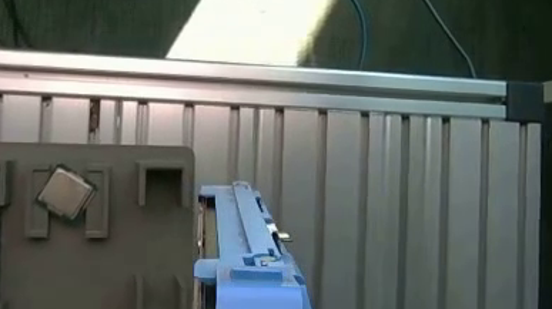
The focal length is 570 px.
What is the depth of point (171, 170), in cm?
46.2
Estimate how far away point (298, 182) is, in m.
0.500
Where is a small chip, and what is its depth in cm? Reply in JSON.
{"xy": [67, 192], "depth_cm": 45.1}
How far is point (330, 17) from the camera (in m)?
1.395
